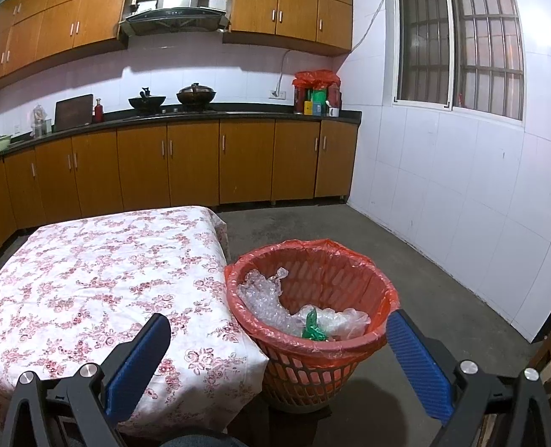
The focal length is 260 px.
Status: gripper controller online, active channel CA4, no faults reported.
Q: For this image, determine the depth of the green scrap at (312, 328). In meters, please. No need to be exact.
A: 0.41 m
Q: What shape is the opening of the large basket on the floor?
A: Round
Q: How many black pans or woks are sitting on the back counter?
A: There are two.
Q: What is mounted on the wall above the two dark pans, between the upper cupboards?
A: A range hood
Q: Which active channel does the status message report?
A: The active channel is CA4.
